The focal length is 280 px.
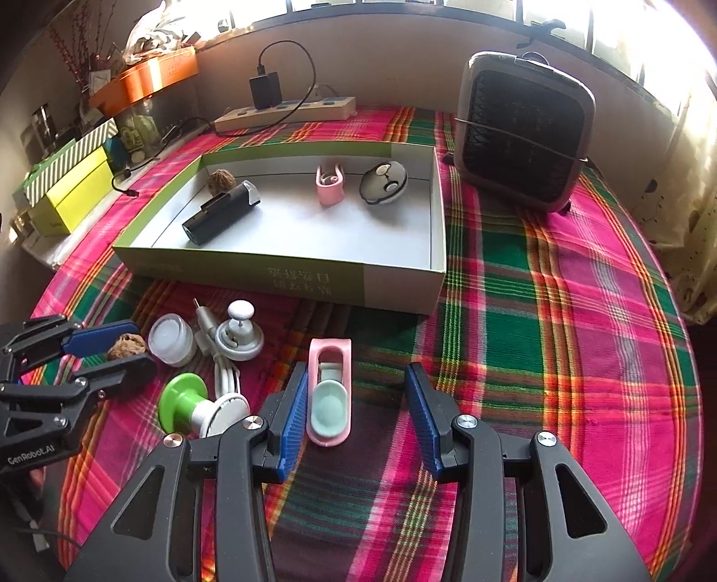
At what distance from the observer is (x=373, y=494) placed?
0.096 meters

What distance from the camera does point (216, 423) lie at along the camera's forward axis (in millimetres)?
90

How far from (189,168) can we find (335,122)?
235 millimetres

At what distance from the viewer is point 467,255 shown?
0.570 feet

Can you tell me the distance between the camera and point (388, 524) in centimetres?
8.7

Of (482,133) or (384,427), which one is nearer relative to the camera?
(384,427)

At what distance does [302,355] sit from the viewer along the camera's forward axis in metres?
0.137

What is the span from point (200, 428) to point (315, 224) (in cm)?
15.6

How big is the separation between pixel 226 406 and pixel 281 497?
0.157 ft

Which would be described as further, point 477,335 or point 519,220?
point 519,220

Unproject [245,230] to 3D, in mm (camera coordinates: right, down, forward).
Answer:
(-86, -55, 198)

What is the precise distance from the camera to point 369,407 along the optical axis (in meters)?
0.120

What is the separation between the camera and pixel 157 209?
19.5 cm

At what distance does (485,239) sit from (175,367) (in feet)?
0.732

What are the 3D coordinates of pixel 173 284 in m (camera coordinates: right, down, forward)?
(-0.135, -0.012, 0.171)

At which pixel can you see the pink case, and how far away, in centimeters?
[329, 392], 10.8 centimeters

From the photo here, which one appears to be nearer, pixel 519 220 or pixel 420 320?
pixel 420 320

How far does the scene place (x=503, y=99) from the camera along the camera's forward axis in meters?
0.147
